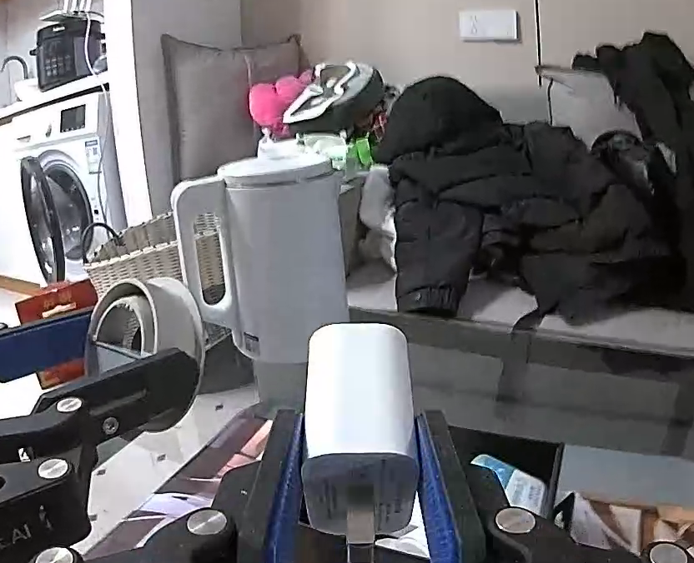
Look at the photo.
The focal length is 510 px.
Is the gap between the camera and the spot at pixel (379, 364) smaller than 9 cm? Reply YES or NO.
NO
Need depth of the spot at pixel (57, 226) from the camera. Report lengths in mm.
1373 mm
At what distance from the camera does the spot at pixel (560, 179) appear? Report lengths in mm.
944 mm
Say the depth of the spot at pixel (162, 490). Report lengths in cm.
37.6 cm
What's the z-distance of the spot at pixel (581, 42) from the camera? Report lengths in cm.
120.5 cm
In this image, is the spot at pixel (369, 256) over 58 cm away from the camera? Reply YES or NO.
YES
